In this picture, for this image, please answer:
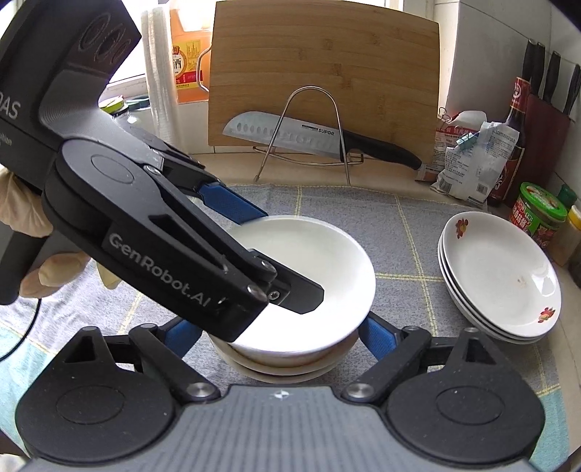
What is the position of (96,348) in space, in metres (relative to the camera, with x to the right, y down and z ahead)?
(-0.058, 0.031, 0.066)

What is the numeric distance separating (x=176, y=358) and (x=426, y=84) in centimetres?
45.1

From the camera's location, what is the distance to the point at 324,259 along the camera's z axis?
0.174 meters

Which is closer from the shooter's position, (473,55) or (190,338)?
(190,338)

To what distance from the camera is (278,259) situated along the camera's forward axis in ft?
0.602

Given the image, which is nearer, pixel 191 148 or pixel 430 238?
pixel 430 238

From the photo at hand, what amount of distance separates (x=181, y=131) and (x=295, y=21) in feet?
0.853

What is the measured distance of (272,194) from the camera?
382 mm

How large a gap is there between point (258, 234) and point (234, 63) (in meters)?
0.309

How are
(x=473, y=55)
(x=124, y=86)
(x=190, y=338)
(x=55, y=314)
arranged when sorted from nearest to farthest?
(x=190, y=338)
(x=55, y=314)
(x=473, y=55)
(x=124, y=86)

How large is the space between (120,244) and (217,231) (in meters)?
0.037

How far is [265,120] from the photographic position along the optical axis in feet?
1.173

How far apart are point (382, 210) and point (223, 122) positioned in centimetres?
26.6

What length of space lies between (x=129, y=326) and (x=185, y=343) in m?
0.163

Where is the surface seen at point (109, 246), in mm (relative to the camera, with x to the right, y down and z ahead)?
(-46, -1, 62)

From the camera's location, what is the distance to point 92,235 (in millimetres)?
61

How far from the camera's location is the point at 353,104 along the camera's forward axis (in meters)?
0.343

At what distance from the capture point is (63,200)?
0.180 feet

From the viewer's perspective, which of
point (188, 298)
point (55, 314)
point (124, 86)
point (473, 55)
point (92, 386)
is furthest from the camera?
point (124, 86)

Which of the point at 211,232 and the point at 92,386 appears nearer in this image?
the point at 92,386

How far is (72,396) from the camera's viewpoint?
0.043 metres

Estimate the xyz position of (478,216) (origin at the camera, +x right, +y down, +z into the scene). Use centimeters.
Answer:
(25.5, -4.3, 28.0)

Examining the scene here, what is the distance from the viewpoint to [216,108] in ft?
1.188
